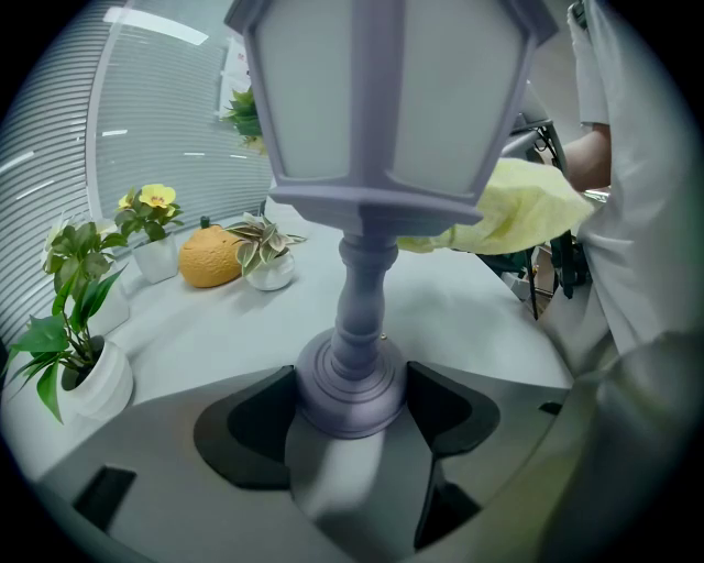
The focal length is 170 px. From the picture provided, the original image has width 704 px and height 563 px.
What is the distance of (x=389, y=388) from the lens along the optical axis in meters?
0.075

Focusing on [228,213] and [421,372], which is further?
[228,213]

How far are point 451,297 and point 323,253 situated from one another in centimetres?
22.5

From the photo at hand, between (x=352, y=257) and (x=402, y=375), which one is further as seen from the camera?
(x=402, y=375)

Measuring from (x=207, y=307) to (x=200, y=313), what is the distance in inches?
0.46

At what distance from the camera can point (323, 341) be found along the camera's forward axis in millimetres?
95

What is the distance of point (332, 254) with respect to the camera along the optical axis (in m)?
0.301

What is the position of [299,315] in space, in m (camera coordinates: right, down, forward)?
(-0.052, 0.032, 0.157)

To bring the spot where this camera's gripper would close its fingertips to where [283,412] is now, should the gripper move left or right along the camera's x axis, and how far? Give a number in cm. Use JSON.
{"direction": "left", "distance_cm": 4.1}

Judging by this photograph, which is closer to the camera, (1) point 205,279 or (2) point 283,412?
(2) point 283,412

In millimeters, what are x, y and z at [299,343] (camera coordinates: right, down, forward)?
(-43, 50, 128)

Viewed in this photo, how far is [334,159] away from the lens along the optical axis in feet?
0.111

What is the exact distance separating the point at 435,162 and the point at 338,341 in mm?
71

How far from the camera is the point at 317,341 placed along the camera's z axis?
0.313ft

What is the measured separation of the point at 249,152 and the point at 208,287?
960mm

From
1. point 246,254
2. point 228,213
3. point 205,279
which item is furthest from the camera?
point 228,213

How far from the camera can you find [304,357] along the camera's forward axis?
8.9cm

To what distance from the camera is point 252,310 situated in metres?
0.157

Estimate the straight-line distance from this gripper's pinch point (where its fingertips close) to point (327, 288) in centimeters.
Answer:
11.0

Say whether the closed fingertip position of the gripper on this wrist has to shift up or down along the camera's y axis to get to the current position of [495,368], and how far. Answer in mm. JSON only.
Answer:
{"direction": "down", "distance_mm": 21}

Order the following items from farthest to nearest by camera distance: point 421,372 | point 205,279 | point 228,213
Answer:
point 228,213
point 205,279
point 421,372

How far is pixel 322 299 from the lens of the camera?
0.595 ft

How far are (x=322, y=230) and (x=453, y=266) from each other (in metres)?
0.353

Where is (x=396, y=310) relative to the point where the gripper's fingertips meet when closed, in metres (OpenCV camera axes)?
(0.040, -0.023, 0.064)

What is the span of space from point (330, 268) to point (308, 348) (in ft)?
0.545

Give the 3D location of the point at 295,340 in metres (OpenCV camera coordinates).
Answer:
(-0.047, 0.048, 0.130)

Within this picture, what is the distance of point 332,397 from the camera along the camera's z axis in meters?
0.070
